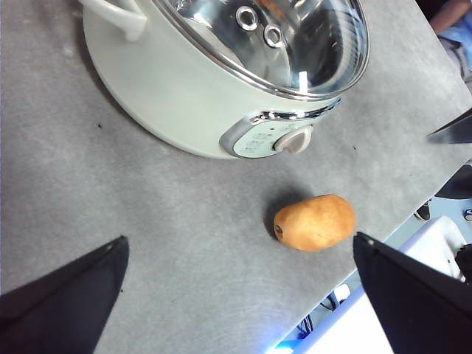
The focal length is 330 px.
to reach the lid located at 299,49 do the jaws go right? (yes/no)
Yes.

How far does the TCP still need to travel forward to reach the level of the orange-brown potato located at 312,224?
Approx. 0.183 metres.

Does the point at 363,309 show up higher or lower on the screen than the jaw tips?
The point at 363,309 is lower in the 2D image.

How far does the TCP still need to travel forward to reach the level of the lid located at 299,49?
About 0.306 metres, forward only.

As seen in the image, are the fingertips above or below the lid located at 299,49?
The fingertips appear below the lid located at 299,49 in the image.

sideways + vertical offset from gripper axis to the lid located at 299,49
To line the gripper up with the lid located at 299,49 in its own frame, it should move 0.067 metres to the right and 0.074 metres up.

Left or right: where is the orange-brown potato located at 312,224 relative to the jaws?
Easy: right.

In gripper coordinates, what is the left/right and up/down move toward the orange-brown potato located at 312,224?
The gripper should go 0.071 metres to the right and 0.090 metres down.

